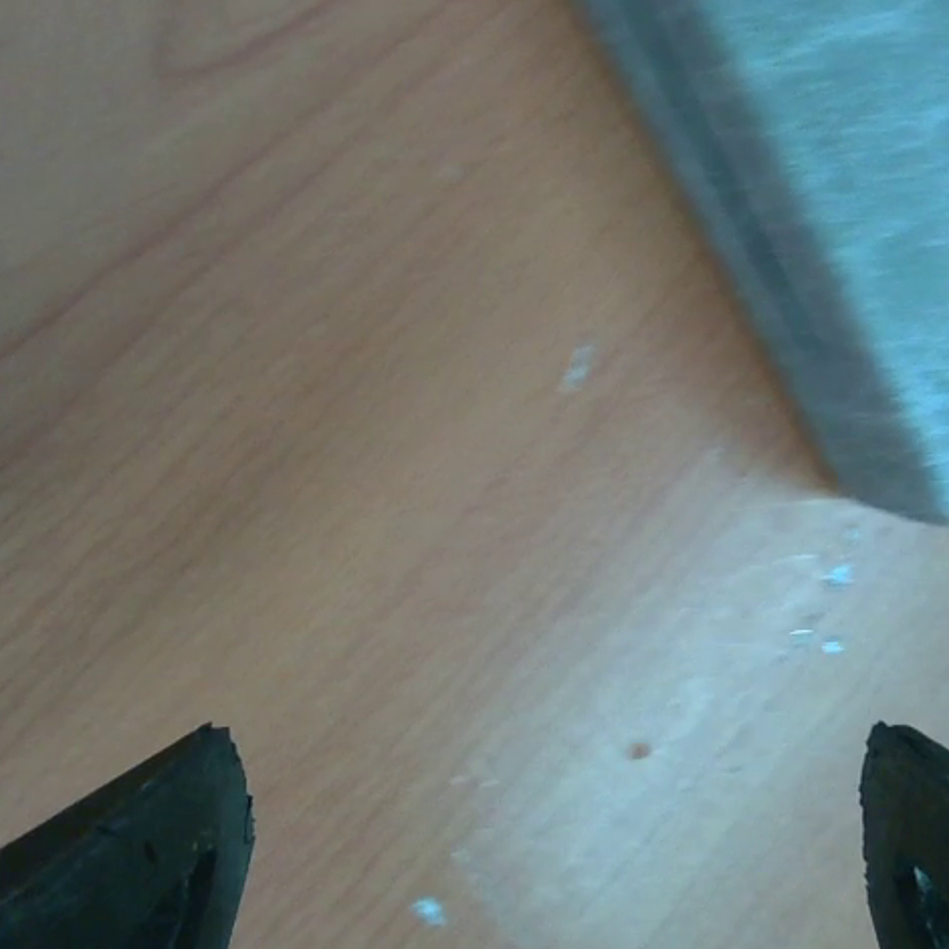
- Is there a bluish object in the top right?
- Yes, a bluish object is partly in view in the top right.
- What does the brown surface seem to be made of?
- It seems to be made of wood or a wood-grain laminate.
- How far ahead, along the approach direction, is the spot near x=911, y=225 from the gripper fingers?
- Approx. 7 centimetres
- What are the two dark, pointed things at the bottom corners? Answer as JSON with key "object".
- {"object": "gripper fingers"}
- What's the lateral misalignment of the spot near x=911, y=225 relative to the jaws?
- Right by 6 centimetres
